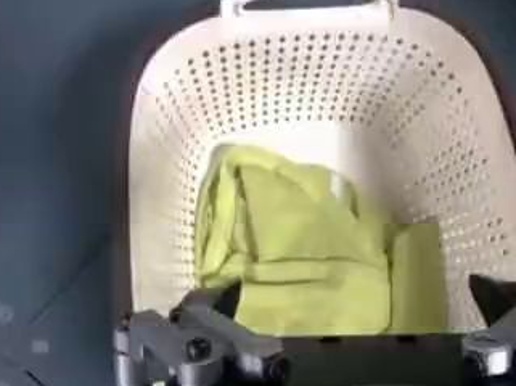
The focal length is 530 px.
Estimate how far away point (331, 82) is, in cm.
54.3
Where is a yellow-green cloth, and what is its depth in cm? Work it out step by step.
Location: (338, 271)
Edges: (195, 240), (438, 240)
Size in the image = 438 − 195 = 243 px
True size ≈ 25.3 cm
Distance = focal length × true size / size in the image = 530 × 25.3 / 243 = 55.2 cm
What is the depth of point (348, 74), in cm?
53.2
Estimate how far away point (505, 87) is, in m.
0.417
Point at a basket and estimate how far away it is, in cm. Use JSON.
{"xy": [352, 86], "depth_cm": 55.3}
